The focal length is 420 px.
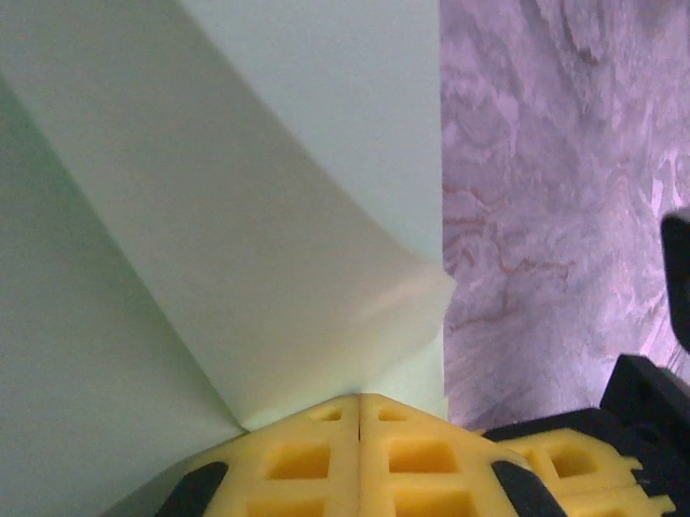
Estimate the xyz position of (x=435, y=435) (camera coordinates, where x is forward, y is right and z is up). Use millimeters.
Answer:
(71, 14, -30)

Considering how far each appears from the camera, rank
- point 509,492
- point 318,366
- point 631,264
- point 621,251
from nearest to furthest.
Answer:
point 509,492 → point 318,366 → point 621,251 → point 631,264

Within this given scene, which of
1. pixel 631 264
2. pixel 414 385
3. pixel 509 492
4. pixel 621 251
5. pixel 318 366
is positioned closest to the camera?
pixel 509 492

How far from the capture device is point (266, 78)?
6.2 centimetres

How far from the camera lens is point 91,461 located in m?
0.057

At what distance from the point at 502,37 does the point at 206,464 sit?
0.371 feet

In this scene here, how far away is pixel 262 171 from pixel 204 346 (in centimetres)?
2.7

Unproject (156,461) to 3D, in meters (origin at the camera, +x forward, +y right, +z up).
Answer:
(0.063, -0.029, -0.030)

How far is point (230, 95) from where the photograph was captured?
0.059 metres

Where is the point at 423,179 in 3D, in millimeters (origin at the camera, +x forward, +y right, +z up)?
(93, 16, 17)

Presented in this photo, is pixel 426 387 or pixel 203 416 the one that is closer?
pixel 203 416

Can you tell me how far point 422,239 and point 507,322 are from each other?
0.064 m

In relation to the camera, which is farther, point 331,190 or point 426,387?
point 426,387

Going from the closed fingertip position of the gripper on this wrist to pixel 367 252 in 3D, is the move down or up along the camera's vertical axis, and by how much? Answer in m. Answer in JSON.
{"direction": "up", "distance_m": 0.036}

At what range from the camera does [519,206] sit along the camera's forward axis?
0.425 feet

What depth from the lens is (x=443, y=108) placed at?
0.311 ft

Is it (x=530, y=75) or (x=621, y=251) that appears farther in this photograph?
(x=621, y=251)

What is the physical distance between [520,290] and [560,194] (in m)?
0.038

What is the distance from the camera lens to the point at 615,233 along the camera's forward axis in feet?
0.683

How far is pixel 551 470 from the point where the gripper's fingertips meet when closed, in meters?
0.056

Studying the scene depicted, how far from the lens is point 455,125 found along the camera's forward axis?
0.099 metres

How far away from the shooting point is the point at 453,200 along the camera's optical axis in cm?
10.5

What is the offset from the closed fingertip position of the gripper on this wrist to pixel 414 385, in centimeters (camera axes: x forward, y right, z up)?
(1.3, 1.5, 0.4)

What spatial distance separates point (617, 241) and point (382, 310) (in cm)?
18.1

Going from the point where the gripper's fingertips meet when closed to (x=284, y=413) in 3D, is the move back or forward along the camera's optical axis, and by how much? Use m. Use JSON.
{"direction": "back", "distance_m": 0.017}

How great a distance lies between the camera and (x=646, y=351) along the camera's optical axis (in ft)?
1.108
